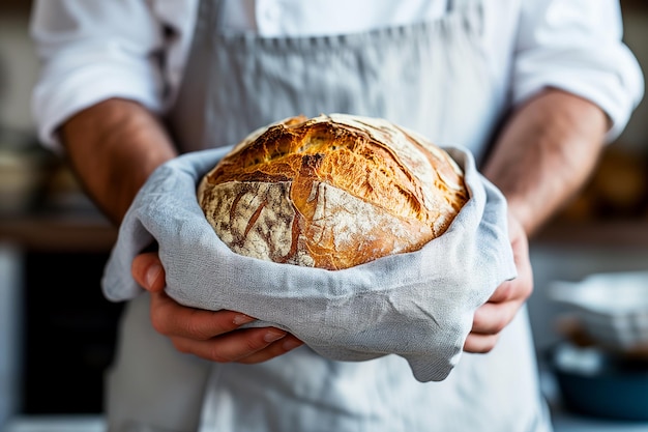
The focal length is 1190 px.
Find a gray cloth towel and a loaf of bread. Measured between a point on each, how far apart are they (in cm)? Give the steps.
Gray cloth towel: pixel (317, 296), depth ≈ 94.8 cm
Loaf of bread: pixel (332, 191), depth ≈ 100.8 cm
Offset in the image plane ≈ 8.6 cm
Depth offset = 100.8 − 94.8 = 6.0 cm
Straight-line distance = √(offset in the image plane² + depth offset²) = √(8.6² + 6.0²) = 10.5 cm
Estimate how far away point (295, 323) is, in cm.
96.7
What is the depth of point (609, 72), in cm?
133.3
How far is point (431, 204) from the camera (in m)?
1.034
